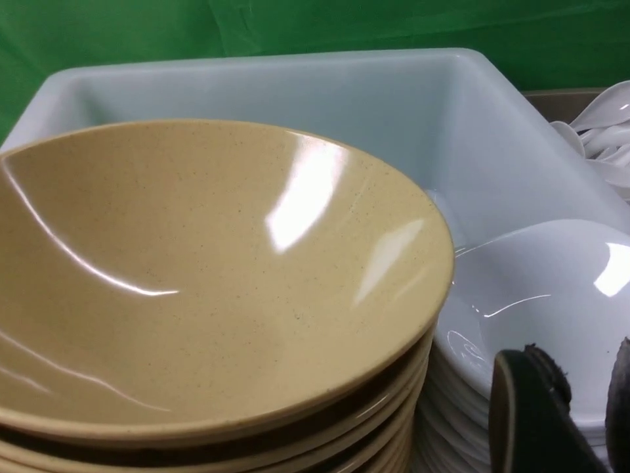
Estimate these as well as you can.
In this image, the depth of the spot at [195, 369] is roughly 28.7 centimeters.
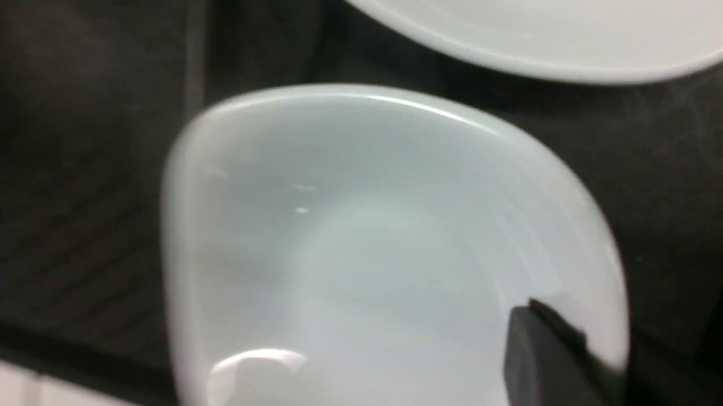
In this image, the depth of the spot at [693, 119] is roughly 14.5 centimeters.
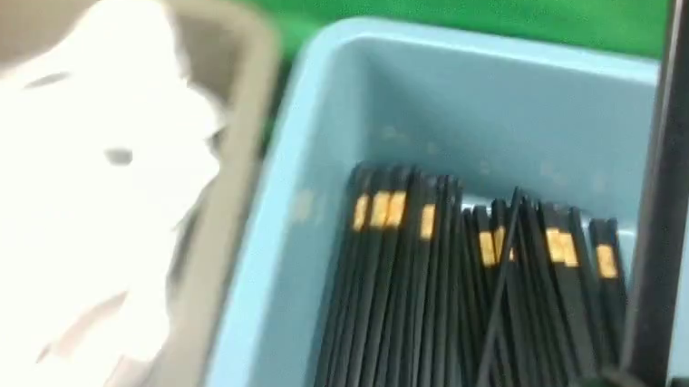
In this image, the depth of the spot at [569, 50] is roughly 42.0 centimeters.
